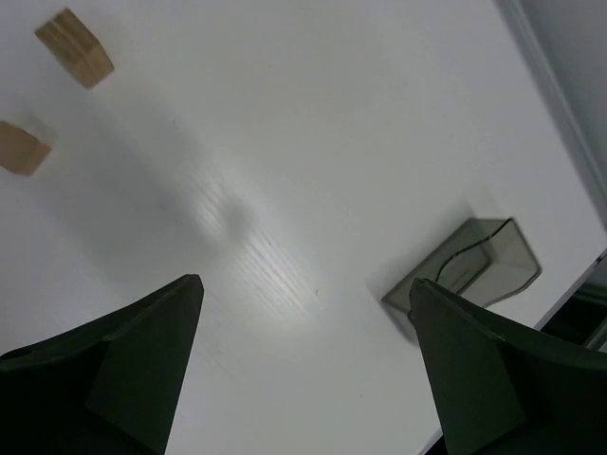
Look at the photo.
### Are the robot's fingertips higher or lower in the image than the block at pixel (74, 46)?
lower

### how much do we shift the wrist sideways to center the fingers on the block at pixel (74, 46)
16.4 centimetres to the left

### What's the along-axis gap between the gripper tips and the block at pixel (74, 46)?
19.3 centimetres

